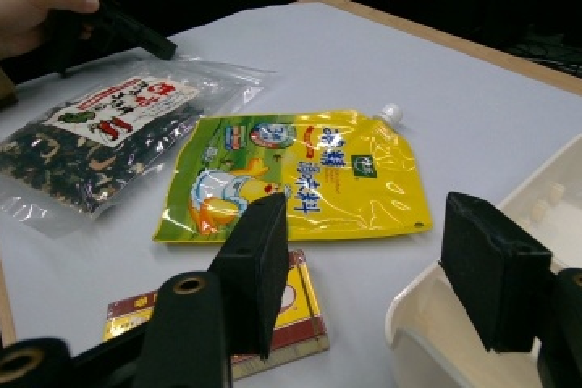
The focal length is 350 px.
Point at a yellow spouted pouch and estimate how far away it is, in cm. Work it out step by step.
Pixel: (330, 157)
Edge pixels: (171, 180), (417, 172)
Size in pixels = sqrt((417 - 171)^2 + (180 - 172)^2) = 246 px
Physical size: about 20.2 cm
Distance from the camera = focal length * physical size / size in pixels = 350 * 20.2 / 246 = 28.7 cm
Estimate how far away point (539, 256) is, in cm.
6.8
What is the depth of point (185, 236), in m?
0.255
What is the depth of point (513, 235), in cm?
7.5
